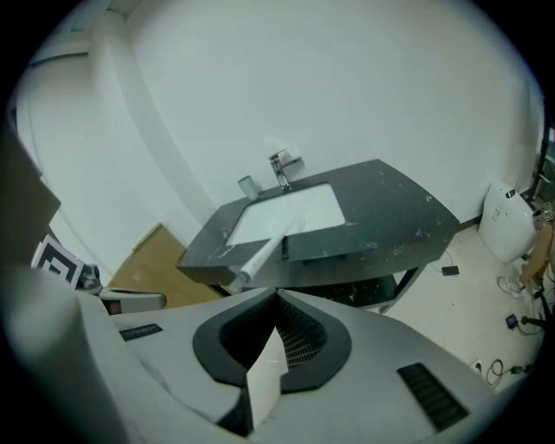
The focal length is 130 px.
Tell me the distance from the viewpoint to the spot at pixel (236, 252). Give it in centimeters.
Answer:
41.7
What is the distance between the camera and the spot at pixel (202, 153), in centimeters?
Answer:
72.3
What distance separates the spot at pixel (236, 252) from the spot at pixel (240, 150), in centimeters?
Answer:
59.6
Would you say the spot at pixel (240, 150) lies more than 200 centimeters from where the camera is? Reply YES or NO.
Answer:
NO.
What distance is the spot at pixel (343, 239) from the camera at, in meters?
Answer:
0.297
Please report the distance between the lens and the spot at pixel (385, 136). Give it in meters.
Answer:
0.510
